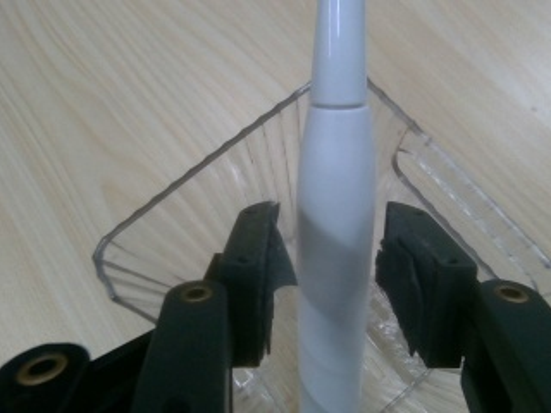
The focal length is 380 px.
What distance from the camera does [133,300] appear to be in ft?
0.67

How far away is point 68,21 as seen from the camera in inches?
10.67

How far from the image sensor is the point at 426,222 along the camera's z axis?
0.09m

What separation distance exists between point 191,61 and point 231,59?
1.05 inches

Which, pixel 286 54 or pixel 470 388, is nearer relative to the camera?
pixel 470 388

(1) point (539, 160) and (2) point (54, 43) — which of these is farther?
(2) point (54, 43)

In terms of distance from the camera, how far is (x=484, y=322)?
6.2cm

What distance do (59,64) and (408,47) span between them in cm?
23.5

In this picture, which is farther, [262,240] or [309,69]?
[309,69]

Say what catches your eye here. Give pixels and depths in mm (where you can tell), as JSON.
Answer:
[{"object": "clear ribbed plastic container", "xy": [181, 195]}, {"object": "white electric toothbrush", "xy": [336, 172], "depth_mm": 81}]

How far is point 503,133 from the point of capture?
218 millimetres

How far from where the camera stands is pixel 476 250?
0.20 m

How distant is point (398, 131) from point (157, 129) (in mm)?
148

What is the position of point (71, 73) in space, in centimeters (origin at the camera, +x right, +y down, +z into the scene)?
(-13.6, -8.9, 25.6)

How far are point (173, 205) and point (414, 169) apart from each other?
142 mm

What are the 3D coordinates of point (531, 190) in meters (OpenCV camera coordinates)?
(0.147, -0.009, 0.206)

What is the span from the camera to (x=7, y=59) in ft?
0.86

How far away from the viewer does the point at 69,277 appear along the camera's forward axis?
0.692ft
